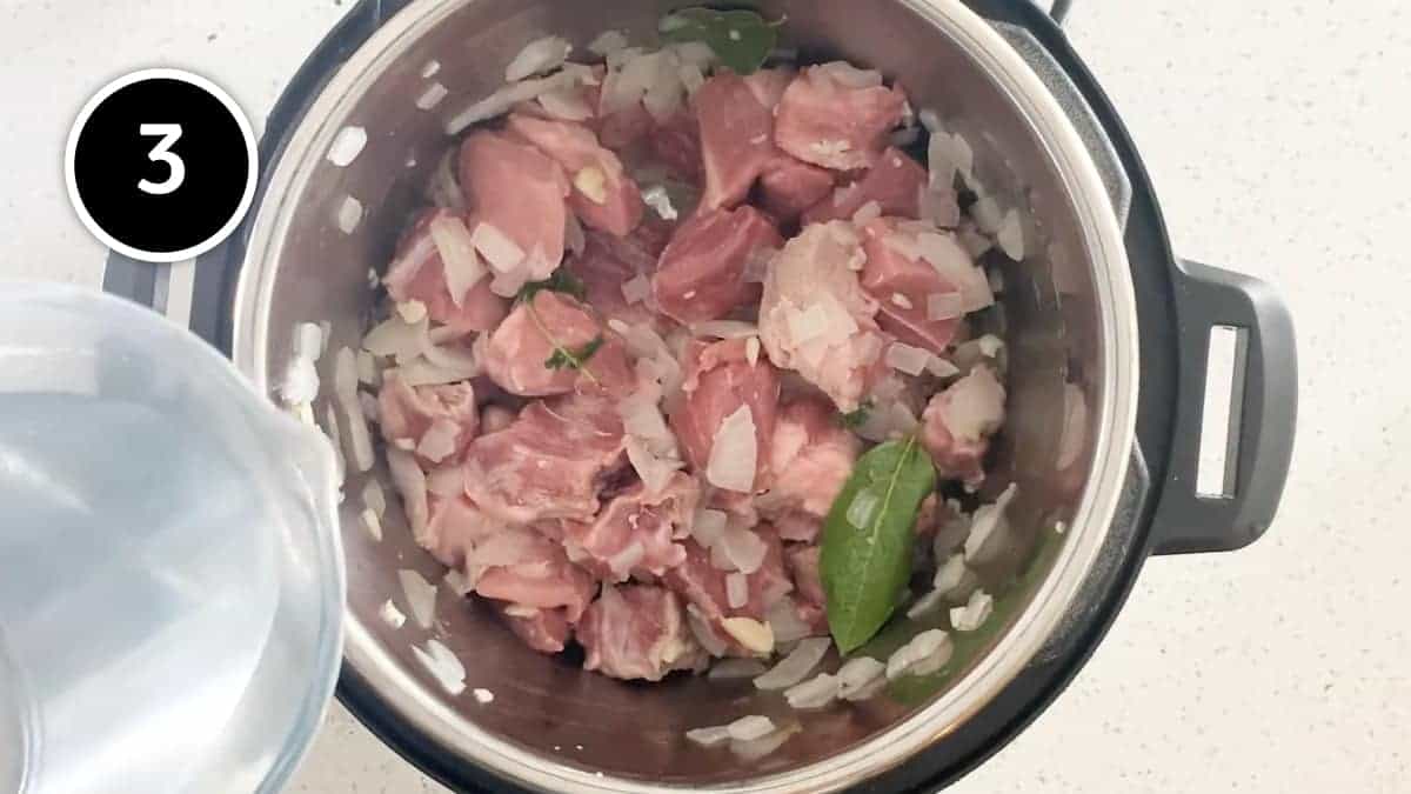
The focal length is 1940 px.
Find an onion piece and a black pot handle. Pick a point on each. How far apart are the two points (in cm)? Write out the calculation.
Onion piece: pixel (352, 408), depth ≈ 54.1 cm
Black pot handle: pixel (1248, 412), depth ≈ 49.9 cm
Gap across the image ≈ 23.9 cm
Depth gap = 54.1 − 49.9 = 4.2 cm
Total distance = √(gap across the image² + depth gap²) = √(23.9² + 4.2²) = 24.3 cm
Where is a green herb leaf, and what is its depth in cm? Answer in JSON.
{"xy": [874, 539], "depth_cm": 54.4}
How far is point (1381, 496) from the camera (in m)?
0.593
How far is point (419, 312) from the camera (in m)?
0.551
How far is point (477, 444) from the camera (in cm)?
55.8
